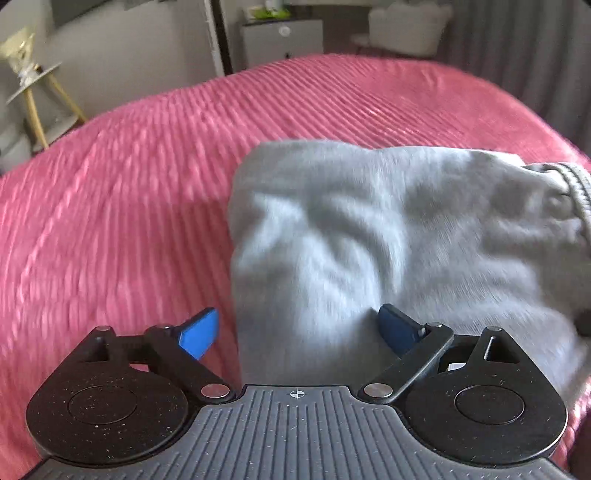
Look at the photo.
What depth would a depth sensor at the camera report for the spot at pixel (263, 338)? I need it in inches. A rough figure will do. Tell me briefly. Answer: Around 6 inches.
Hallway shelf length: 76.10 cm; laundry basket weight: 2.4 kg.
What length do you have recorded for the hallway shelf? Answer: The hallway shelf's recorded length is 76.10 cm.
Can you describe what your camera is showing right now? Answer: A folded grey piece of fabric lies on a pink ribbed bedspread in front of my open gripper, with a small side table, a cabinet, a pale chair and a grey curtain blurred in the background.
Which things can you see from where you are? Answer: I can see a grey folded cloth, a pink bedspread, a small side table with wooden legs, a grey cabinet, a pale chair, a grey curtain and my own gripper.
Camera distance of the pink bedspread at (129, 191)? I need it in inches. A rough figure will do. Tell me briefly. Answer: Maybe 11 inches.
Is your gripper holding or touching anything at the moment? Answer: My gripper isn't clearly holding anything; its blue-tipped fingers are open, with one right by or against the grey fabric.
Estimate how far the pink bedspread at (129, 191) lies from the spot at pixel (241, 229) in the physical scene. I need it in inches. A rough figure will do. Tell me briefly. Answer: That's roughly 7 inches.
